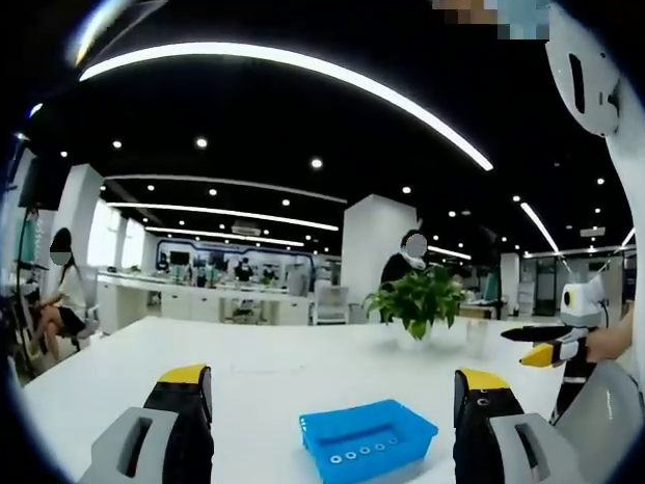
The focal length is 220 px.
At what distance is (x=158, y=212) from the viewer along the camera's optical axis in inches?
187.18

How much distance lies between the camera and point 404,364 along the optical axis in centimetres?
58.3

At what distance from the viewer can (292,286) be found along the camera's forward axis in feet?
11.469

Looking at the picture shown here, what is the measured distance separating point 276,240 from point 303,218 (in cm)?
85.5

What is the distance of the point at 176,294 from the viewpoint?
216.3cm

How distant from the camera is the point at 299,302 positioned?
2817 mm

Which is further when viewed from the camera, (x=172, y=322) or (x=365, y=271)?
(x=365, y=271)

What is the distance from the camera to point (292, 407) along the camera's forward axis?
1.081 feet

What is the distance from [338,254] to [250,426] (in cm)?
510.1

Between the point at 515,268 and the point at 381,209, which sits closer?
the point at 381,209

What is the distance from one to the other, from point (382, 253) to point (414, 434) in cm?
324.6

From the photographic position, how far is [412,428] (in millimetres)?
218

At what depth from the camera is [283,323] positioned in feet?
8.798

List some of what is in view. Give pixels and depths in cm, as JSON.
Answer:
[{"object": "leafy green potted plant", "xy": [419, 297], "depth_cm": 68.1}]

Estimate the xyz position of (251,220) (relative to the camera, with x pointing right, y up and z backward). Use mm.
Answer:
(-1743, 547, -5209)

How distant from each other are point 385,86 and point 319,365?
6.423 feet

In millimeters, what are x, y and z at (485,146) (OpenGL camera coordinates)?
(1893, 1202, -1890)

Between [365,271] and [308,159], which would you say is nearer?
[308,159]
